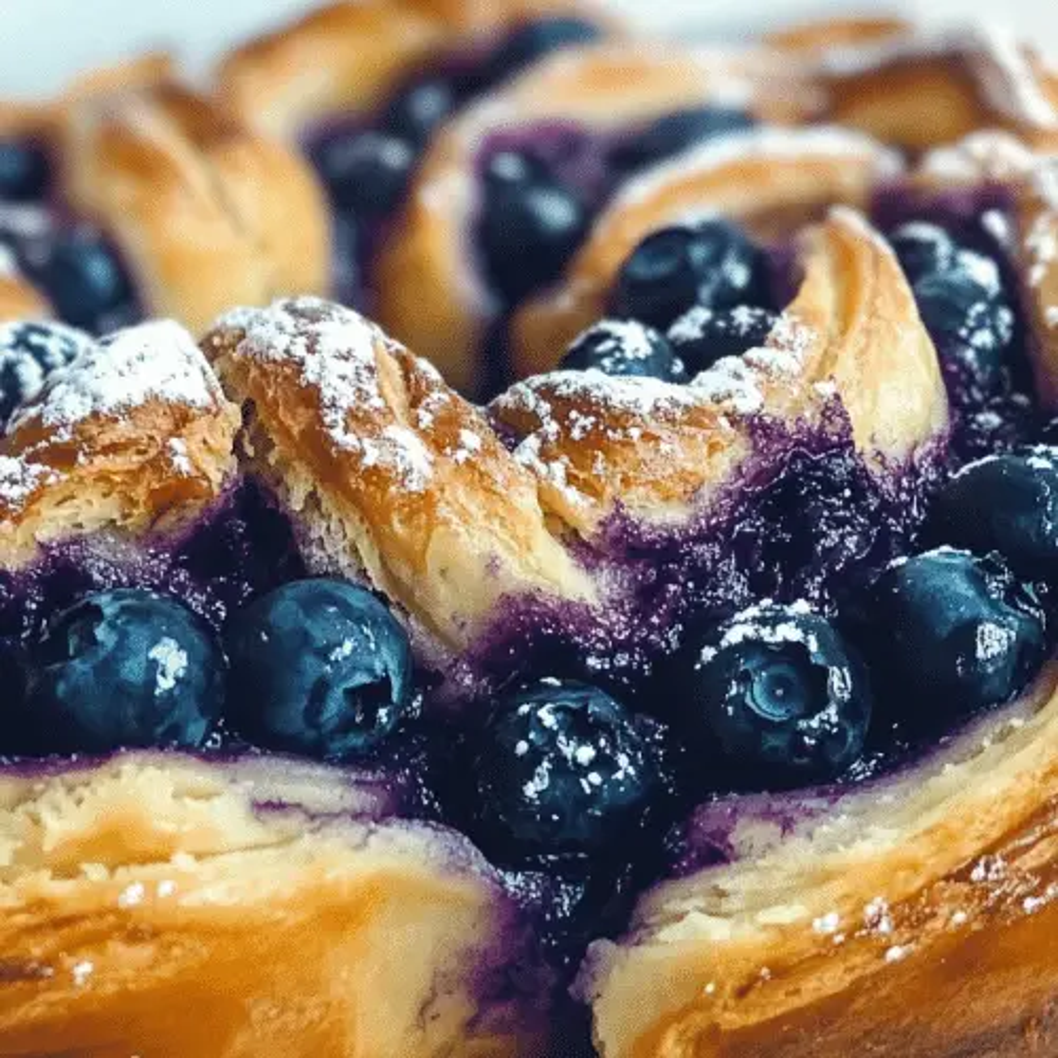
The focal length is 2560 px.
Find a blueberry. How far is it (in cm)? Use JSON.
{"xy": [125, 676], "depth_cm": 19.2}
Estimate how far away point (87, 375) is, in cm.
20.9
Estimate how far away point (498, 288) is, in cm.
27.2
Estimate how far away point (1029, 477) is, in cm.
20.8
